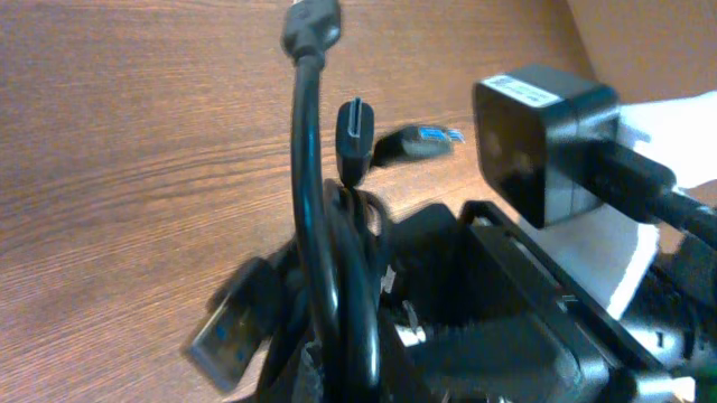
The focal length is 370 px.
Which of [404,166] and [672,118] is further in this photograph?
[404,166]

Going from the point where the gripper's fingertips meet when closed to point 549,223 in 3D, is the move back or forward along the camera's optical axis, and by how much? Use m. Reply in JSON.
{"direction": "forward", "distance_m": 0.018}

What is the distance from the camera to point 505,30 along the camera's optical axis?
1.959 feet

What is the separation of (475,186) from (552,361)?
15.64 inches

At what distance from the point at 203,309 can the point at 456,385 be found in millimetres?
236

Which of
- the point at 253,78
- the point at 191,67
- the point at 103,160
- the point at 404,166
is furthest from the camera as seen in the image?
the point at 404,166

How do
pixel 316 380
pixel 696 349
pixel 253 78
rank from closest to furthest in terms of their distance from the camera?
pixel 316 380, pixel 696 349, pixel 253 78

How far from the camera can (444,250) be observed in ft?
0.513

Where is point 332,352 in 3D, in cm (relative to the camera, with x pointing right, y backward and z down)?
(-0.6, -7.6, 3.1)

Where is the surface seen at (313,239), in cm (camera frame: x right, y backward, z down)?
(-1.1, -8.4, 0.8)

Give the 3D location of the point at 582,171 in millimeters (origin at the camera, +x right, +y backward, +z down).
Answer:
(63, -102, -9)

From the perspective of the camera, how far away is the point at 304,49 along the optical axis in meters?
0.104

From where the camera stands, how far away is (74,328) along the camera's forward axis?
237mm

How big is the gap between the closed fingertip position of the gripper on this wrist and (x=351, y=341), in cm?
1.8

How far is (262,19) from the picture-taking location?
0.360 metres

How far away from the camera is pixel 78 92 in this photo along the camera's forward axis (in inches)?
10.44

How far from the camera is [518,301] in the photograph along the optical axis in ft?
0.391

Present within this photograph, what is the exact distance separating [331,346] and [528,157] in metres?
0.079

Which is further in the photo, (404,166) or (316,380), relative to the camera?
(404,166)

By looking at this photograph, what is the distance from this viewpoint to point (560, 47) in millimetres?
690

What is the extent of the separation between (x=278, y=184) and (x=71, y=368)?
0.640 ft

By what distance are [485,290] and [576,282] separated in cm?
3.0

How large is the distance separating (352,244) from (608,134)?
0.075 m

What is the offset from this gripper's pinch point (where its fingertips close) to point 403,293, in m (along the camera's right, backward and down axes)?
(0.020, -0.064, 0.006)

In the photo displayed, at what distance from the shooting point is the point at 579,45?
0.738m

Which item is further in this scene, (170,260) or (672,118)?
(170,260)

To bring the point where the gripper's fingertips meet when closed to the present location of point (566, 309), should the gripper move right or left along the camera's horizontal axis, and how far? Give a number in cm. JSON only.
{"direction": "right", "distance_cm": 6.7}
